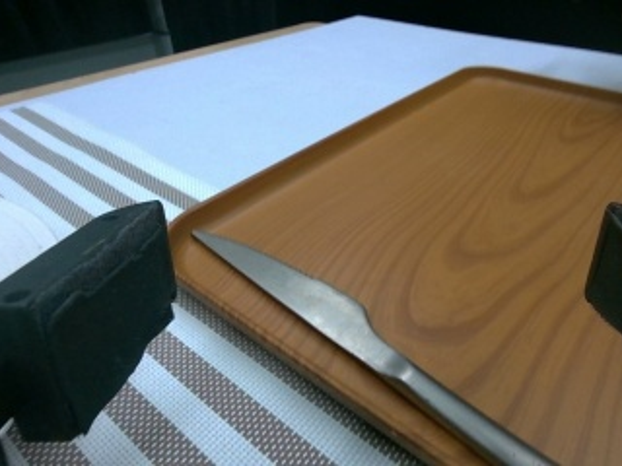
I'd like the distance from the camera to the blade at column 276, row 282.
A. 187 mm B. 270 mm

A.

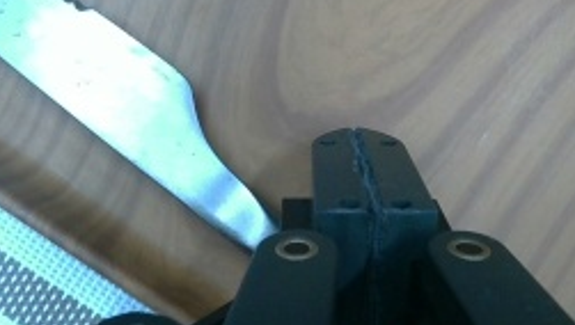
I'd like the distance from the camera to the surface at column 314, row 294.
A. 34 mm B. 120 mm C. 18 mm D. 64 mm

D.

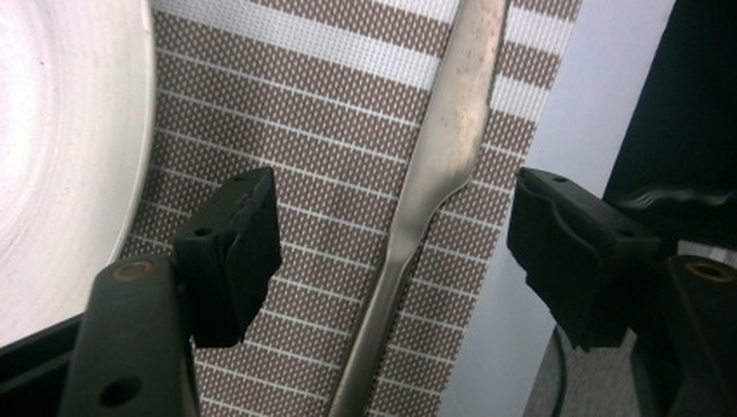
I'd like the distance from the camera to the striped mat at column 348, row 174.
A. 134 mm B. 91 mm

A.

